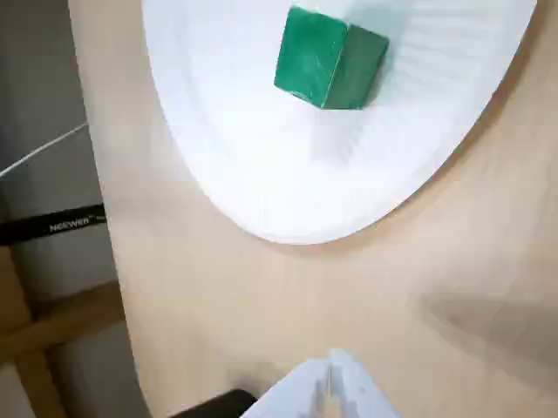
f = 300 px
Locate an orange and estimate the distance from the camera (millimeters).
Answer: Orange not visible.
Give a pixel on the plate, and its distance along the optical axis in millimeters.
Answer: (x=262, y=149), 138 millimeters
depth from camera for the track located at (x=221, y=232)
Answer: Not in this picture.
